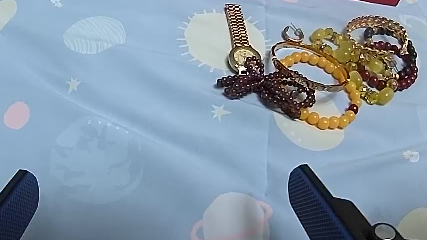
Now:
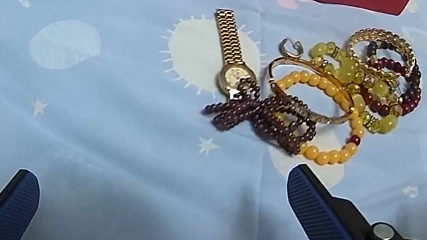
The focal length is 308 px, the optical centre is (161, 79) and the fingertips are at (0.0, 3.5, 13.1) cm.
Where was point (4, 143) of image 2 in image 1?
[41, 115]
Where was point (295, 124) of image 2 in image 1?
[295, 92]
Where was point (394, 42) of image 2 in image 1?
[389, 27]
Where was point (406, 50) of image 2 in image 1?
[400, 33]
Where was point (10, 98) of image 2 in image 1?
[46, 79]
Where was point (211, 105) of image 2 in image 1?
[222, 78]
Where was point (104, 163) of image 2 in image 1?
[130, 127]
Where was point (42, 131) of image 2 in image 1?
[76, 104]
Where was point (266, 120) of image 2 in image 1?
[271, 91]
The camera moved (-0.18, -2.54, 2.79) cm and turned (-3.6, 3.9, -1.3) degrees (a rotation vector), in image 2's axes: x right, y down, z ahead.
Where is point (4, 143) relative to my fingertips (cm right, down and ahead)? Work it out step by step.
Same point in image 1: (41, 115)
Lens distortion: too large to triangulate
Depth ≈ 14.7 cm
Right of the camera ≈ -8.4 cm
Down from the camera ≈ 3.4 cm
Offset = (right, down, depth) - fingertips = (-8.4, 3.4, 14.7) - (0.0, 3.5, 13.1) = (-8.4, -0.1, 1.6) cm
Between the fingers? no
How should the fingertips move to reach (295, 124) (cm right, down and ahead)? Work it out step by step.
Same point in image 1: (295, 92)
Lens distortion: large, but it has little effect on this depth
Corrected for the turn = (295, 92) rotated by (3.6, -3.9, 1.3) degrees = (271, 75)
Parallax in y = 75 - 124 = -49 px
Pixels from centre = 75 - 79 = -4 px
Depth = (focal length × move down - pixels from centre × move ahead) / parallax = (308 × (-2.54) - (-4) × 2.79) / (-49) = (-782.32 - (-11.16)) / (-49) = -771.16 / (-49) = 15.7 cm
Right of the camera ≈ 7.4 cm
Down from the camera ≈ 2.5 cm
Offset = (right, down, depth) - fingertips = (7.4, 2.5, 15.7) - (0.0, 3.5, 13.1) = (7.4, -1.0, 2.6) cm
Between the fingers? no
